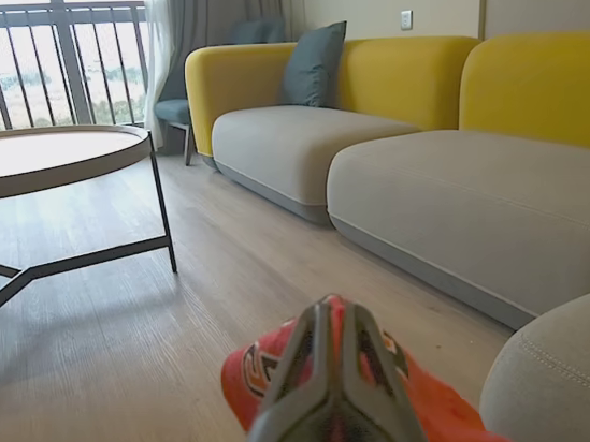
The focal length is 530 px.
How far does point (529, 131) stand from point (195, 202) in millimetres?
1459

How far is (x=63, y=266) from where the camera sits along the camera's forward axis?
5.107 feet

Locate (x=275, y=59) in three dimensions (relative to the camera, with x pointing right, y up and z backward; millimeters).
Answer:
(-99, 850, -2843)

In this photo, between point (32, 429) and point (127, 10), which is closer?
point (32, 429)

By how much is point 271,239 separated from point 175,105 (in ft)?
5.405

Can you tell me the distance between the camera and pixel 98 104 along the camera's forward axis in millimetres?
3483

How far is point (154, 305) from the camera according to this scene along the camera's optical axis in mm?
1513

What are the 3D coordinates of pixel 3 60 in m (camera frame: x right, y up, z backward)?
(-1.628, 0.899, -3.159)

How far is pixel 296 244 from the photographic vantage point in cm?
185.7

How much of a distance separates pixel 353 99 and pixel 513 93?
3.200 feet

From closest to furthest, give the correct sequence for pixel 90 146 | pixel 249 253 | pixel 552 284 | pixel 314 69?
pixel 552 284
pixel 90 146
pixel 249 253
pixel 314 69

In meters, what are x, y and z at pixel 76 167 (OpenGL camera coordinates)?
(-0.460, 0.111, -1.173)

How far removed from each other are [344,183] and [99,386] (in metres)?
0.917

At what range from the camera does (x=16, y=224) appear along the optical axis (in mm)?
2248

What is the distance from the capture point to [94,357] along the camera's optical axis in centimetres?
128.5

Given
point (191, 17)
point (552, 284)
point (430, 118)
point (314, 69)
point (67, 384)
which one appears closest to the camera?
point (552, 284)

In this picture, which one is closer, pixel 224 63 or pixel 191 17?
pixel 224 63

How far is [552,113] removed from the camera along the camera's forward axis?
1504 millimetres

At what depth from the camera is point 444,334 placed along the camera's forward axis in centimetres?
123.1

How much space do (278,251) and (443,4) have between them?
1335 millimetres

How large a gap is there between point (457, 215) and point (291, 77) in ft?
5.822

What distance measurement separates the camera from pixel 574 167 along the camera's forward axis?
1.202m

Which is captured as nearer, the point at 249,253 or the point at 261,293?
the point at 261,293
